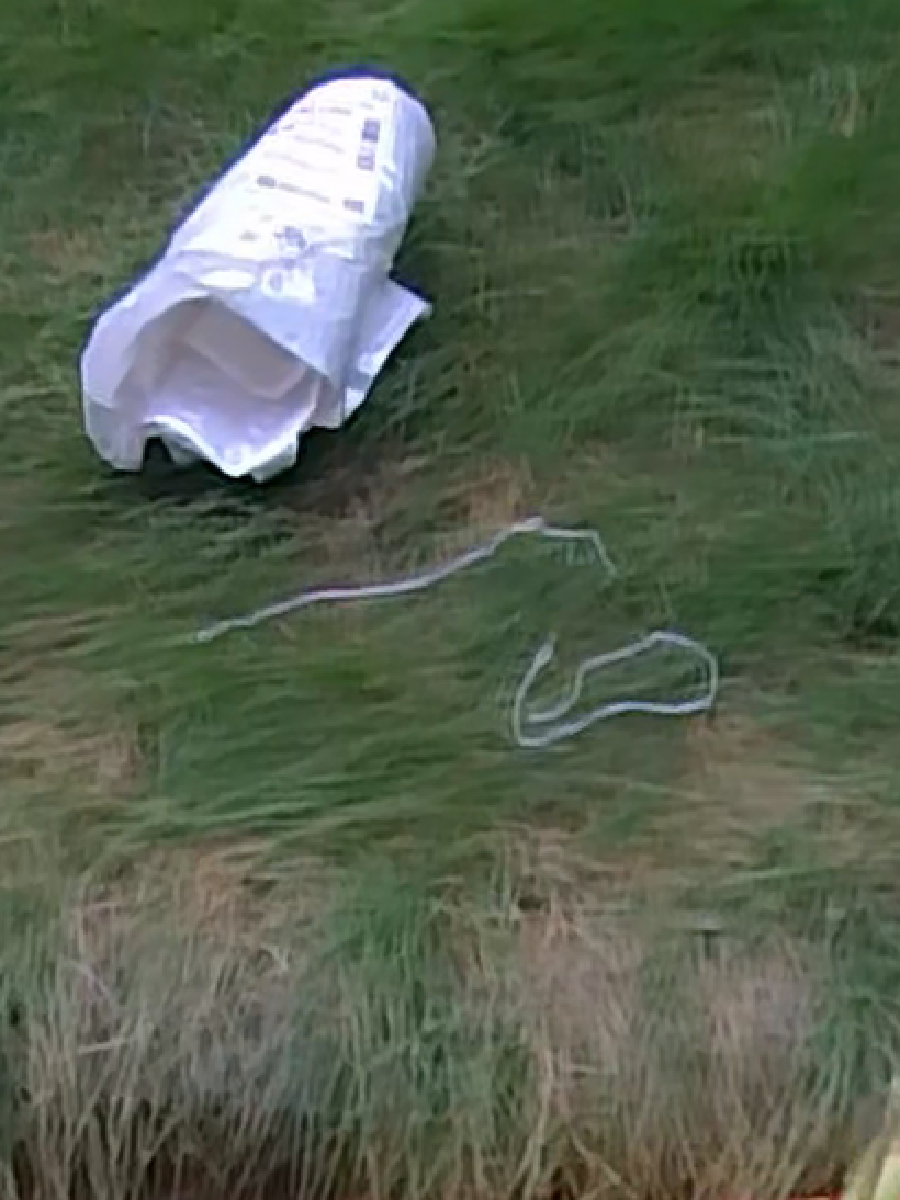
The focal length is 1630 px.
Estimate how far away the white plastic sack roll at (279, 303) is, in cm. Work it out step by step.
Edge pixels: (425, 109), (114, 469)
True span ~ 28.6 cm
Span in pixels = sqrt((425 - 114)**2 + (469 - 109)**2) = 476 px
Distance from the camera = focal length * true span / span in pixels = 1630 * 28.6 / 476 = 97.9 cm
